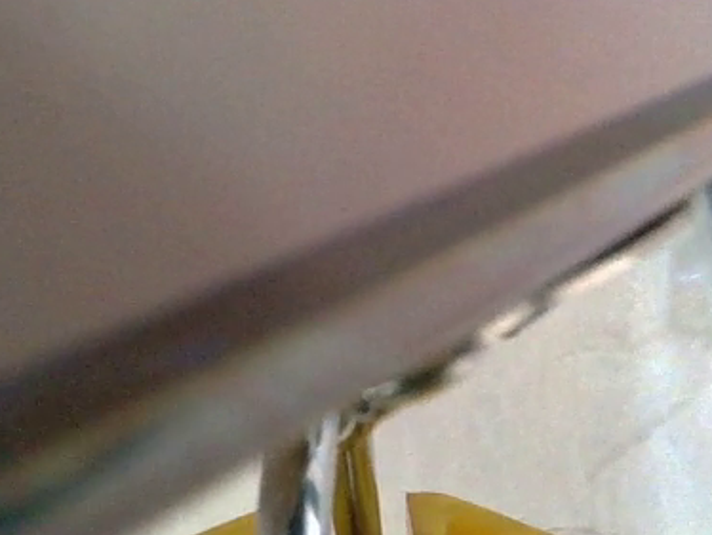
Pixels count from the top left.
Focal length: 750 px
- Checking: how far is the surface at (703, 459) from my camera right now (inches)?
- 11.2 in
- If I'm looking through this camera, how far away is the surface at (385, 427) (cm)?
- 18.0 cm
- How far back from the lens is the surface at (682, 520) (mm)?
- 275 mm
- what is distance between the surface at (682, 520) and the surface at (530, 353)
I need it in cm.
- 11.4 cm
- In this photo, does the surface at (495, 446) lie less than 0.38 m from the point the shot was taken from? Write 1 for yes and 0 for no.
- 1
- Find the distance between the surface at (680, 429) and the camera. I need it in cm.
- 27.4 cm
